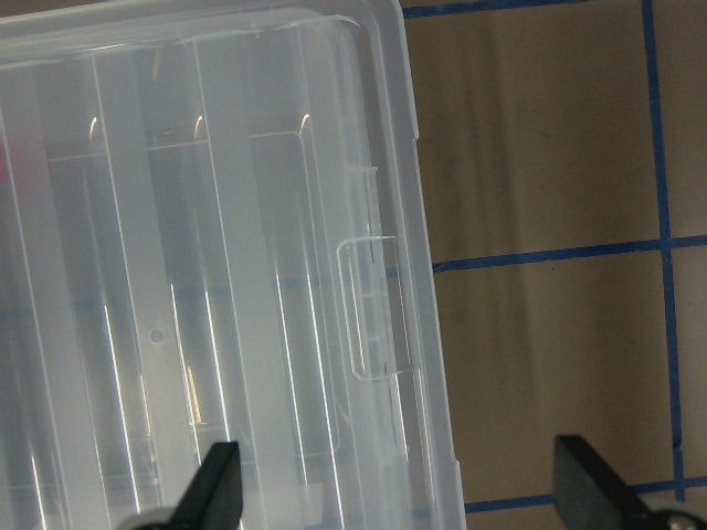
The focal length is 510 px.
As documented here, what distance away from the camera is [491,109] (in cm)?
47.9

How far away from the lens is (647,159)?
1.588 ft

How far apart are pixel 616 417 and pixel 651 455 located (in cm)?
5.2

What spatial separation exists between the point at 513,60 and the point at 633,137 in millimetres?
135

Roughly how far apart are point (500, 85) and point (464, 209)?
119mm

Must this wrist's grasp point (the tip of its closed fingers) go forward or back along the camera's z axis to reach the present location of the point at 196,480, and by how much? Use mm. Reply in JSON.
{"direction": "back", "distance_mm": 37}

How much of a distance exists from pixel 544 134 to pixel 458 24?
0.128 metres

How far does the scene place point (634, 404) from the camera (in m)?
0.499

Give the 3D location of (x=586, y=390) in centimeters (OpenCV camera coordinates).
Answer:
(22.3, 12.1, 49.7)

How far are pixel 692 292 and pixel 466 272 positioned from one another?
0.219 meters

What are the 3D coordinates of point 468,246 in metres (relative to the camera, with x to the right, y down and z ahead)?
(0.107, -0.017, 0.487)

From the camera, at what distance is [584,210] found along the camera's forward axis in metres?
0.486

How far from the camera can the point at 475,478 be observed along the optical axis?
0.500 meters

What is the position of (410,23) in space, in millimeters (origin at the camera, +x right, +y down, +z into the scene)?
(50, -222, 473)

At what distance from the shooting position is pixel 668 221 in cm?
48.8

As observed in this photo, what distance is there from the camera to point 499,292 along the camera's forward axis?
49.0 centimetres

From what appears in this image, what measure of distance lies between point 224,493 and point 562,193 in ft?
1.447

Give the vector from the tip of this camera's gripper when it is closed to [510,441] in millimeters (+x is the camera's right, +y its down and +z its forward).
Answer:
(139, 114, 339)

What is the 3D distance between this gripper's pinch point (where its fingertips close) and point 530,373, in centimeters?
37.3

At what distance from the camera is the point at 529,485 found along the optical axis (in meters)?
0.502

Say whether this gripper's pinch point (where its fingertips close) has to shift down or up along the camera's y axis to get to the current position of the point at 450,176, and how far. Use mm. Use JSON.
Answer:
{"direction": "up", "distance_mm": 141}

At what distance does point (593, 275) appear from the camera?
490 mm
